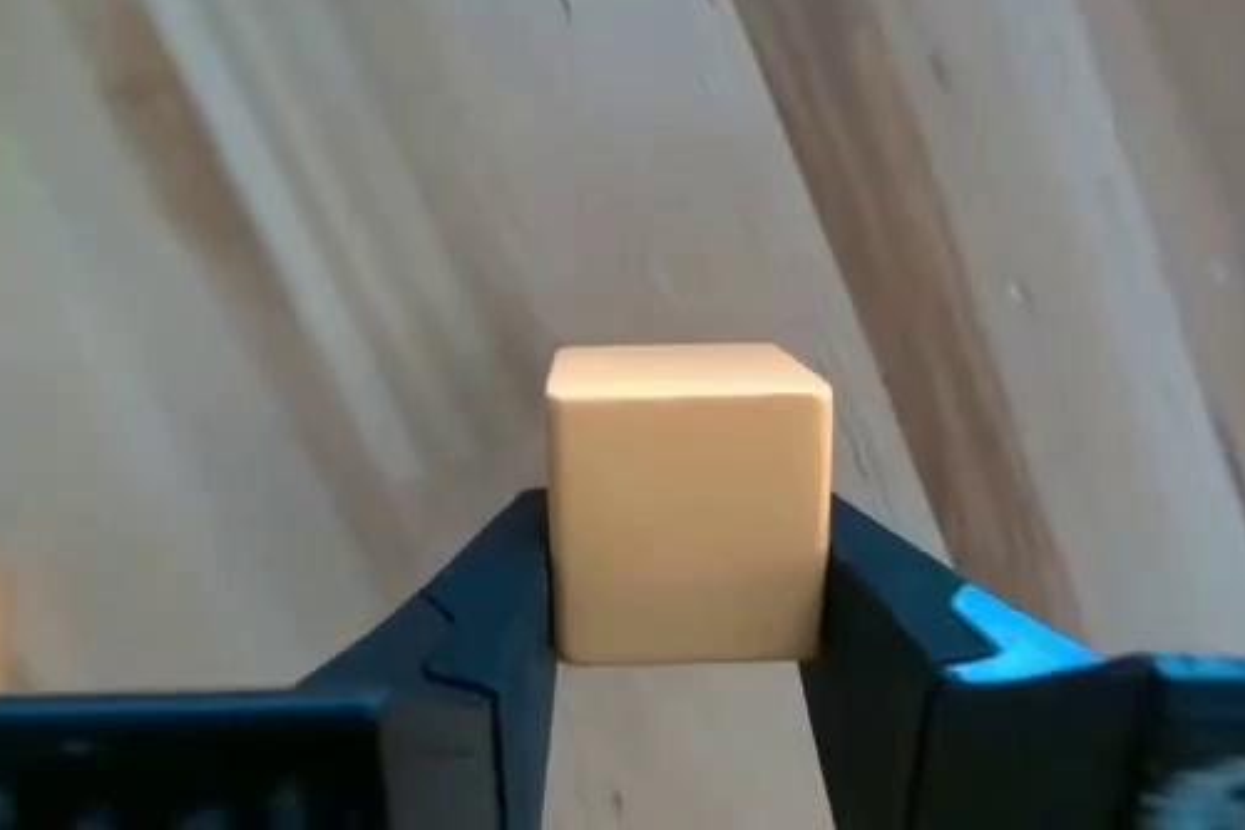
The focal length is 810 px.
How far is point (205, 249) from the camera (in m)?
0.145
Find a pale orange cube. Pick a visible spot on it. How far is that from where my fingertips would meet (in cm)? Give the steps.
Where the fingertips would meet: at (665, 521), depth ≈ 10.9 cm
Pale orange cube: at (687, 423), depth ≈ 8.3 cm
Ahead = object depth − fingertip depth = 8.3 − 10.9 = -2.6 cm
Right of the fingertips ≈ 0.0 cm
Down from the fingertips ≈ -1.4 cm
Straight-line distance = √(ahead² + right² + down²) = √((-2.6)² + 0.0² + (-1.4)²) = 3.0 cm
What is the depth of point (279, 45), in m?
0.135
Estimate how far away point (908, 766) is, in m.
0.067
